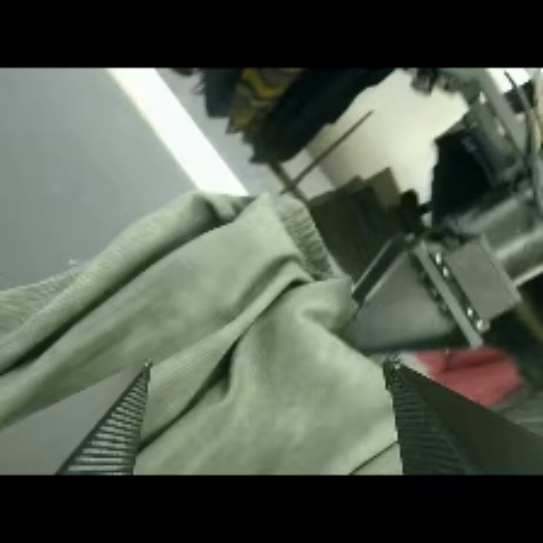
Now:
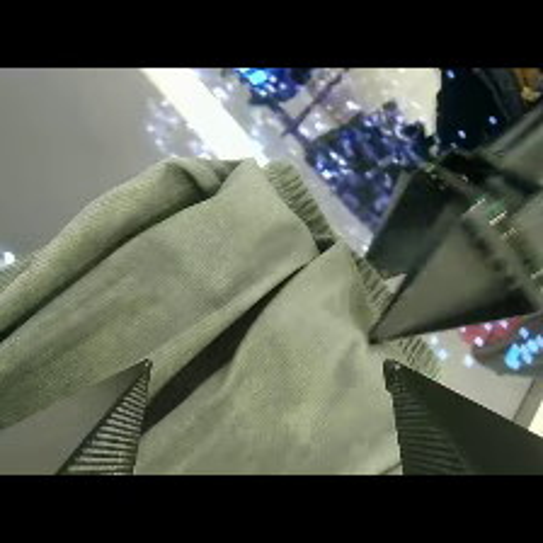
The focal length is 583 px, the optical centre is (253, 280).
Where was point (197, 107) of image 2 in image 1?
[210, 167]
